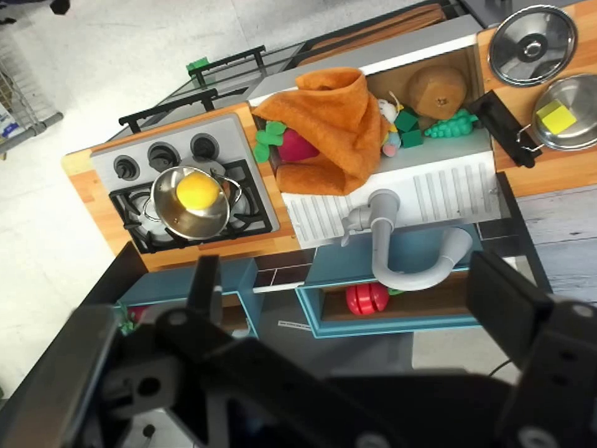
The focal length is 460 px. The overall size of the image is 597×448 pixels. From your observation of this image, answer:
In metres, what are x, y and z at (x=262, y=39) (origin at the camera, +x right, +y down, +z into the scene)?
(-0.094, -0.480, 1.183)

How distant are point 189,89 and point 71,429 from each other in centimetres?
123.9

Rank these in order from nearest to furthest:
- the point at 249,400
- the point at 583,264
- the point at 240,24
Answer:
the point at 249,400
the point at 583,264
the point at 240,24

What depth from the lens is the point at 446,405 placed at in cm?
8.8

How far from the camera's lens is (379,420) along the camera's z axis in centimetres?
7.4

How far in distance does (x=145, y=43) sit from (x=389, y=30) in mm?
704

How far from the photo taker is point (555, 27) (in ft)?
1.87

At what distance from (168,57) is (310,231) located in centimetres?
78.3

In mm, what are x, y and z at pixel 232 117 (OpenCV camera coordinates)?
(-102, -165, 702)

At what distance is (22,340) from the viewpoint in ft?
6.97

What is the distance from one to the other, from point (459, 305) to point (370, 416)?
577 millimetres

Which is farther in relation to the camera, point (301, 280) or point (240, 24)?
point (240, 24)

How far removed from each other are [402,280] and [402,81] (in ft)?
1.05

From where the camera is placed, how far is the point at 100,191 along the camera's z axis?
2.729 feet

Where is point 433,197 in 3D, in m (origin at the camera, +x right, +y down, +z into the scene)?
(0.206, -0.041, 0.712)

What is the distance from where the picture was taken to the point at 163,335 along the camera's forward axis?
0.11 meters

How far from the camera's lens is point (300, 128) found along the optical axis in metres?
0.67

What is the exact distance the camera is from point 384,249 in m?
0.61

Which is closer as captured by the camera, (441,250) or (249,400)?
(249,400)

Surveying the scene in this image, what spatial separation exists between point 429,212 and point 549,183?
0.546ft

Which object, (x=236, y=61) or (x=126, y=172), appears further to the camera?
(x=236, y=61)

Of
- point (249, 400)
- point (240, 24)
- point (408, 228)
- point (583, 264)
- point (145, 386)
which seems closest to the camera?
point (249, 400)

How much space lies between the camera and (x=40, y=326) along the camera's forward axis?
205.2cm
